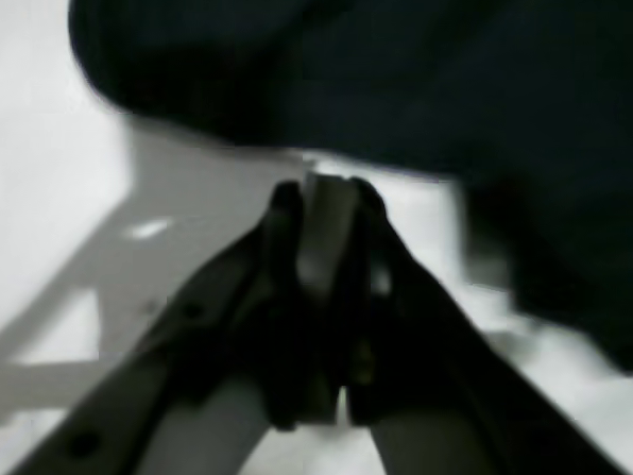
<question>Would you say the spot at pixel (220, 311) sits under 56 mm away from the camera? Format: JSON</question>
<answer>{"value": false}</answer>
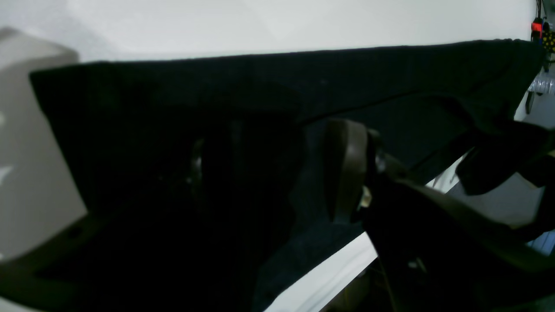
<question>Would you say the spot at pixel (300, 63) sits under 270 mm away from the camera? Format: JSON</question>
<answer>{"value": true}</answer>
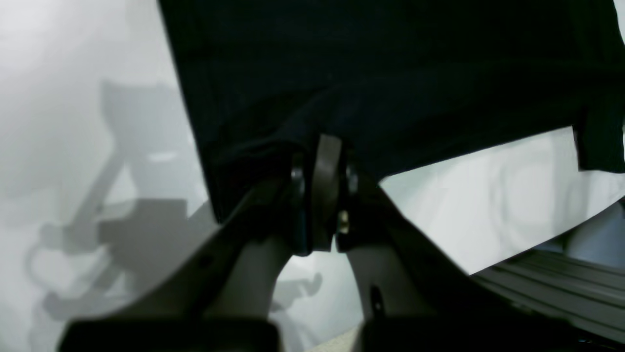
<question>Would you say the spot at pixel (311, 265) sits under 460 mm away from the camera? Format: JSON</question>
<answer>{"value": true}</answer>
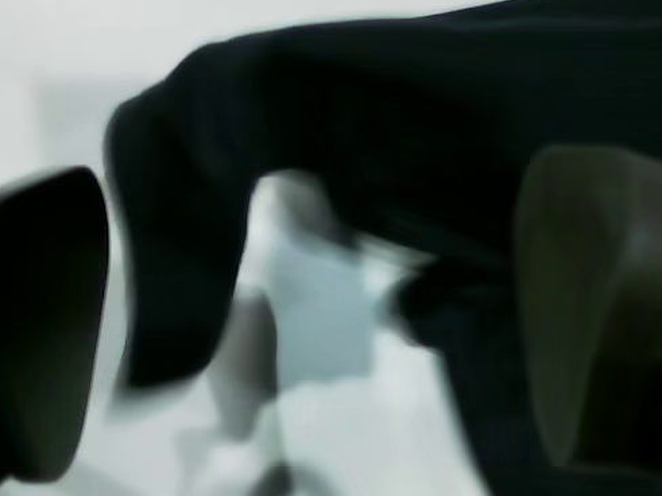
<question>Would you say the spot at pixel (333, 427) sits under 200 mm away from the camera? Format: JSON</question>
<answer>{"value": false}</answer>
